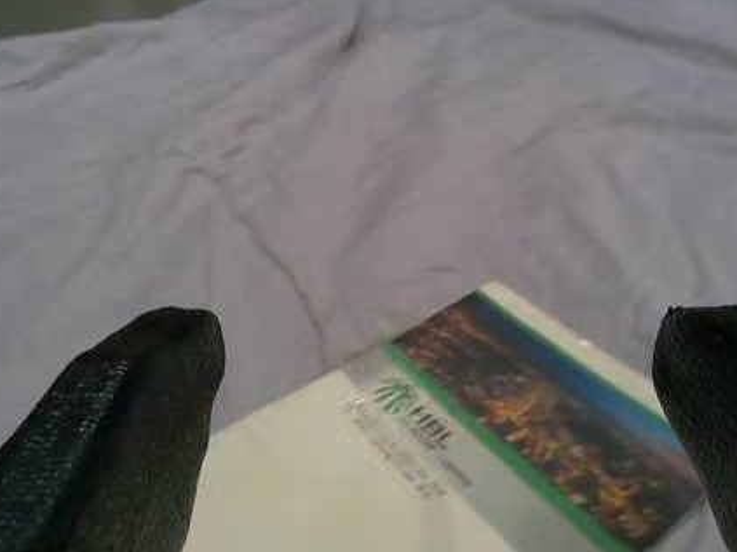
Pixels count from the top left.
### how far away is the surface at (157,103) from the camera in this shot
(Unit: millimeters) No need to be exact. Answer in a sentence.
I'd say 782mm.

### Report the point-to-point distance between the surface at (673,141) and the surface at (157,103). (Unit: millimeters) No need to be exact. Tell me briefly.
Best guess: 537mm.

### farther from camera: the surface at (586,502) than the surface at (250,30)? (Y/N)
N

### ok so the surface at (546,549) and the surface at (673,141), which one is further away from the camera in this shot
Answer in a sentence.
The surface at (673,141) is more distant.

### Estimate how far the surface at (250,30) lies from the surface at (595,385) in the physical scene. (Unit: millimeters) No need to be exact. Tell me briefly.
roughly 670mm

### Find the depth of the surface at (595,385). (Unit: millimeters) No need to be exact. Answer in a sentence.
I'd estimate 436mm.

### how far away is the surface at (345,444) from the camera in this shot
(Unit: millimeters) No need to be exact. Tell me briefly.
Close to 416mm.

